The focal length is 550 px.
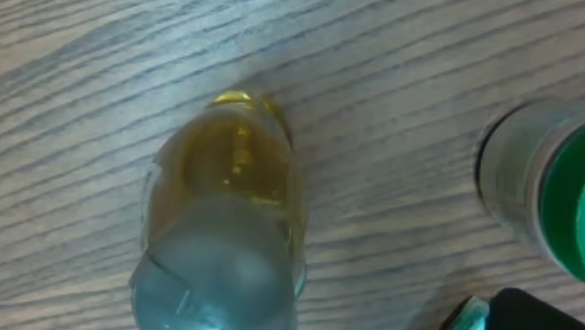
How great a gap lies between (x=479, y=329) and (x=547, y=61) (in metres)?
0.124

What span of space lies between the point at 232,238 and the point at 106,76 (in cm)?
17.6

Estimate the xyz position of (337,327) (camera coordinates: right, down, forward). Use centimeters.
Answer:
(2.1, 7.8, 27.9)

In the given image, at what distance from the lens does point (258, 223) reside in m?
0.111

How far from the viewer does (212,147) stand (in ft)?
0.423

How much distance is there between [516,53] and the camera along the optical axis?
10.20 inches

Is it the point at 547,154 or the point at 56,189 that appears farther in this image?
the point at 56,189

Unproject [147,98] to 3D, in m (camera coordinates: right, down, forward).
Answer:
(-0.070, -0.032, 0.254)

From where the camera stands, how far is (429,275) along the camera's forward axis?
10.87 inches

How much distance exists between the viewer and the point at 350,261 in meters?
0.273

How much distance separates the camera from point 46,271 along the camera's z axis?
267mm

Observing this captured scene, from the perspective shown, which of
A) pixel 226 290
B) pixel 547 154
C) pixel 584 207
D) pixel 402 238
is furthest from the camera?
pixel 402 238

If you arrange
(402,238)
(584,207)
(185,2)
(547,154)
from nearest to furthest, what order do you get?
(584,207) → (547,154) → (185,2) → (402,238)

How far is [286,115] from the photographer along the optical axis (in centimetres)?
25.9

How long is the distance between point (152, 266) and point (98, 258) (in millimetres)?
184

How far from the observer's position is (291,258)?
0.115 meters

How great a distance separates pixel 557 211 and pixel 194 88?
0.155 metres

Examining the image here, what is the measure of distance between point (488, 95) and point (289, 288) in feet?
0.613

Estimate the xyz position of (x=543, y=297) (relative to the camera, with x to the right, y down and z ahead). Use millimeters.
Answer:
(118, 62, 281)

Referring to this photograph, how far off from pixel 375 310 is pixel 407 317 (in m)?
0.016

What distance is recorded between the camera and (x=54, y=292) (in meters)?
0.269

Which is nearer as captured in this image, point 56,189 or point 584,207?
point 584,207

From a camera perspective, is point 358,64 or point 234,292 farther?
point 358,64
